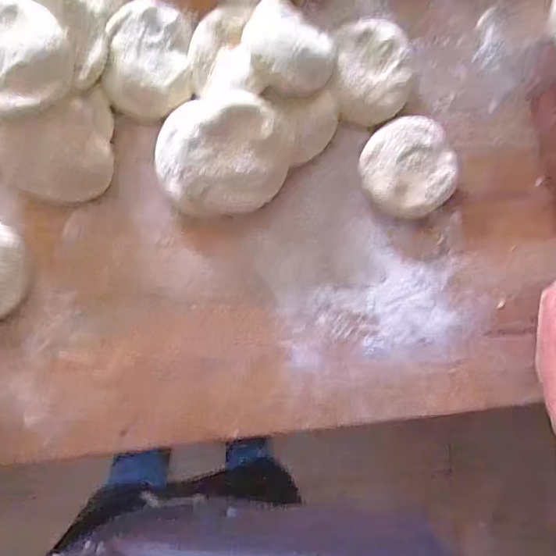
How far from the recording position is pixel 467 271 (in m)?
0.52

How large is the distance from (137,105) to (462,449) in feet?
3.88

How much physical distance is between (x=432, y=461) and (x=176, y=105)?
1.19 m

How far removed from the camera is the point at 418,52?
50.4cm

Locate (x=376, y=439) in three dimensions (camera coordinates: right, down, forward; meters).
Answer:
(0.273, 0.446, 1.383)

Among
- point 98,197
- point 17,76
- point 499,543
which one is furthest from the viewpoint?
point 499,543

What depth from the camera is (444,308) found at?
517mm

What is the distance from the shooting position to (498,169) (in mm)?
525

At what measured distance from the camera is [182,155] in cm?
44.2

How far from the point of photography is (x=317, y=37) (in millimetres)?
463

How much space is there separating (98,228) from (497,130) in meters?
0.41

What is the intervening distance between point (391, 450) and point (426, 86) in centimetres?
109.9

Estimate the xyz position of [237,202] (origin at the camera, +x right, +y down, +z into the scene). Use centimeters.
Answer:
(-3.8, -7.0, 46.2)

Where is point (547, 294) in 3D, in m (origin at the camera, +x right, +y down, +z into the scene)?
(0.253, 0.015, 0.470)

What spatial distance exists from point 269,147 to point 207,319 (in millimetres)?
171

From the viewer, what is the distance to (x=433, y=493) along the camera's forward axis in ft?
4.34

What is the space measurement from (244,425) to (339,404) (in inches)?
3.75

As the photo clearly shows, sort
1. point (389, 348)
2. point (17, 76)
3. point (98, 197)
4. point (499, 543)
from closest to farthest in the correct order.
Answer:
point (17, 76) → point (98, 197) → point (389, 348) → point (499, 543)

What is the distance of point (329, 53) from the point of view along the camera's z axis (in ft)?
1.53

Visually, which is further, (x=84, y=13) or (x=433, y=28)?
(x=433, y=28)

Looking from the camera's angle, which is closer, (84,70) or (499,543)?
(84,70)

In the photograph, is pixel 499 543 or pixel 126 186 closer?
pixel 126 186

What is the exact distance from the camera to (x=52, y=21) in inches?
16.12
